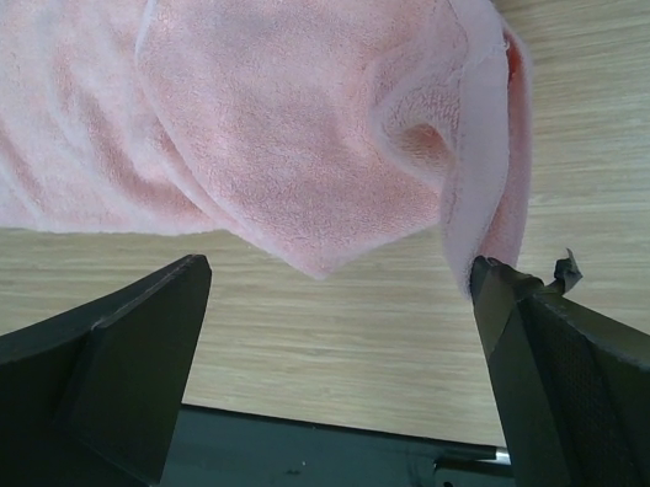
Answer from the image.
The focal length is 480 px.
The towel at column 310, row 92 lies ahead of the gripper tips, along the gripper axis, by 13.8 cm.
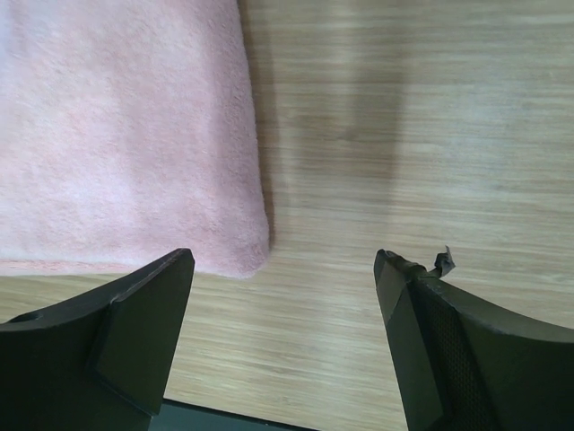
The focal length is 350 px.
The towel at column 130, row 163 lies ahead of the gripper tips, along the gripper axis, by 5.9 cm.
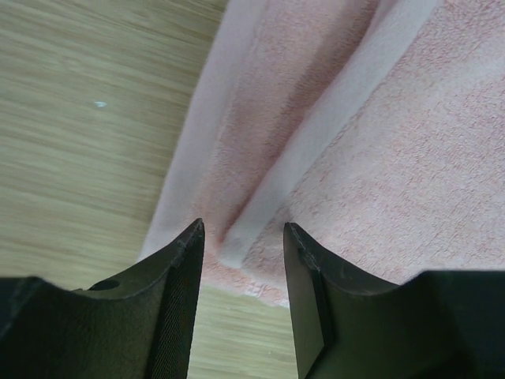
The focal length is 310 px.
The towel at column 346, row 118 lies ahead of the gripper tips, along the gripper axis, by 3.5 cm.
